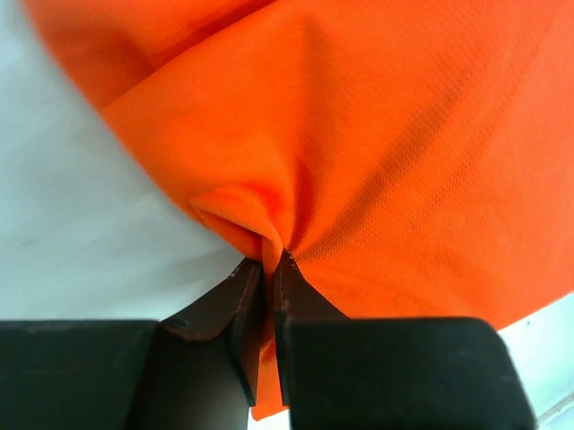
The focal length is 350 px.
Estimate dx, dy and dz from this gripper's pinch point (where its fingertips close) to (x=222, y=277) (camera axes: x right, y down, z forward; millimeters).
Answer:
(-20, 8, 3)

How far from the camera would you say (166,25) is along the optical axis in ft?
0.327

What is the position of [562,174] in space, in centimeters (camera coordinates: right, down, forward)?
(14.3, -2.3, 17.5)

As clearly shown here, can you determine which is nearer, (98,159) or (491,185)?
(98,159)

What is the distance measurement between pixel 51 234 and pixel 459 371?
132 mm

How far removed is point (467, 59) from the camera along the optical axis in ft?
0.436

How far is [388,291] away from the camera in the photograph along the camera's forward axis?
163 millimetres

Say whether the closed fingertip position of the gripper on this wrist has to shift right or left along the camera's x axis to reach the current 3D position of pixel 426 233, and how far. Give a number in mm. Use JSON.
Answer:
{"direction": "right", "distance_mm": 70}

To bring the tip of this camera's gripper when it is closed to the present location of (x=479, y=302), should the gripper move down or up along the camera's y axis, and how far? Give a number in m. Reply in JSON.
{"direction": "down", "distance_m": 0.028}

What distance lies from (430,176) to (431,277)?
0.170 feet

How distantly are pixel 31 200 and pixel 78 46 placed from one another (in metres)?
0.052

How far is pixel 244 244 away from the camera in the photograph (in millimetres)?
128

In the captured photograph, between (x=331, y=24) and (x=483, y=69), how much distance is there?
69mm

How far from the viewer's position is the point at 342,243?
0.481 ft

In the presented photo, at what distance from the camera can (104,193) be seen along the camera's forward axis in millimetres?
121

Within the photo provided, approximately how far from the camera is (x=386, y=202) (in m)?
0.145

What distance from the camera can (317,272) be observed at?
0.486 feet

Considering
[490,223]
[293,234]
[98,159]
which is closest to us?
[98,159]

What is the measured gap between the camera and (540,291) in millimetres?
198

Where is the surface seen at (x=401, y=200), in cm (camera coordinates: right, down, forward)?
(5.1, -0.8, 14.6)

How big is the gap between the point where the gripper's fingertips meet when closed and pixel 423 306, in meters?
0.085

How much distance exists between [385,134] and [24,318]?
6.21 inches

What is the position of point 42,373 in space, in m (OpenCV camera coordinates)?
(-0.021, 0.014, 0.031)

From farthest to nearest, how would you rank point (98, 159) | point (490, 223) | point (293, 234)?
point (490, 223) > point (293, 234) > point (98, 159)

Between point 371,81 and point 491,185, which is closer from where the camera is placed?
point 371,81

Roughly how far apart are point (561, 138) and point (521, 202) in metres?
0.035

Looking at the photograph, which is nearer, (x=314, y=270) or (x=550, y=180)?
(x=314, y=270)
